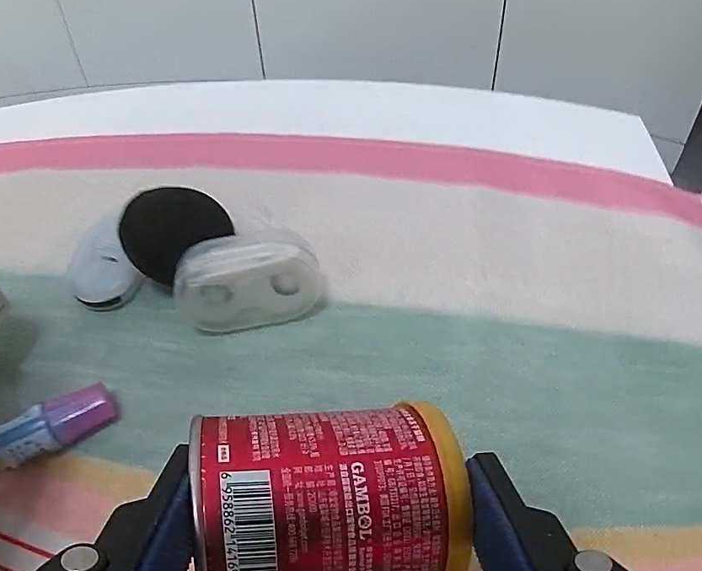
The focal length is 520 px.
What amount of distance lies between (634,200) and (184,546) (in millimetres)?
275

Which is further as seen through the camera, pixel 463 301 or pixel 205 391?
pixel 463 301

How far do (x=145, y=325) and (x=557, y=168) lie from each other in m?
0.230

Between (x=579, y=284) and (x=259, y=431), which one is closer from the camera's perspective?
(x=259, y=431)

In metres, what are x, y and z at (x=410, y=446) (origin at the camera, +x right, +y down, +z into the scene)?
(0.014, 0.036, 0.113)

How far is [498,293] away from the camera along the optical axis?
0.220 metres

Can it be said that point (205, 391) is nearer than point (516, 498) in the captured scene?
No

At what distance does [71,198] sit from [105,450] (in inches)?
6.39

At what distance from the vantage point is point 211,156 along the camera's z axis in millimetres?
284

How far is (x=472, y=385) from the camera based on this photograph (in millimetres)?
194

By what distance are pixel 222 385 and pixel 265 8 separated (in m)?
0.923

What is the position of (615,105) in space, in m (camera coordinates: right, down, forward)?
(0.533, -0.370, 0.909)

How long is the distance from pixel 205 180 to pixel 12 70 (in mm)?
1251

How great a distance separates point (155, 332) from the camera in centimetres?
21.1

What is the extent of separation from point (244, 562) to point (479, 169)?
23.3cm

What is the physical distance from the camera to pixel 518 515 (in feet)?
0.284

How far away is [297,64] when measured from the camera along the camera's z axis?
0.998 m

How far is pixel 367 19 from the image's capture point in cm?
89.3

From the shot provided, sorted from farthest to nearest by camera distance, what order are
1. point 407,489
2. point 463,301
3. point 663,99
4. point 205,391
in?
point 663,99
point 463,301
point 205,391
point 407,489

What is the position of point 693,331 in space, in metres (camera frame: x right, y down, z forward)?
(0.161, 0.019, 0.206)

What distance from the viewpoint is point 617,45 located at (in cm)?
80.7

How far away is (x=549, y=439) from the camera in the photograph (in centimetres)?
17.9

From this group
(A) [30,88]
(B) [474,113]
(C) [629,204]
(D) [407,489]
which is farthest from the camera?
(A) [30,88]
